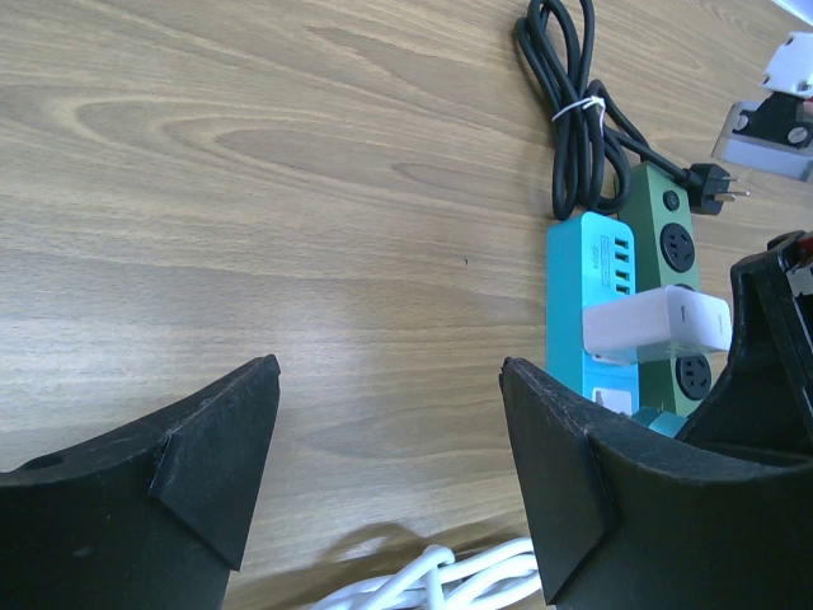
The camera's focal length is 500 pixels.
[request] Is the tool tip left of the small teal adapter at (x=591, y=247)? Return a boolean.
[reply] True
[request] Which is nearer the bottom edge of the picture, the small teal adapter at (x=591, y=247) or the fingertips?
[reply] The fingertips
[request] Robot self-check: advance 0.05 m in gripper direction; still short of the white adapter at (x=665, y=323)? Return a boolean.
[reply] True
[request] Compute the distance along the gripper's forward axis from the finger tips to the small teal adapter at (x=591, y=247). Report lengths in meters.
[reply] ~0.142 m
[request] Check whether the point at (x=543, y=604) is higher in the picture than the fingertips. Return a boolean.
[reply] False
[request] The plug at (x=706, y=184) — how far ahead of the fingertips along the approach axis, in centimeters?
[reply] ~21.5 cm
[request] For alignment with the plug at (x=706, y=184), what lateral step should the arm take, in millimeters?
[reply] 223 mm to the right
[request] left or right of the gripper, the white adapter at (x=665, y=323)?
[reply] Right
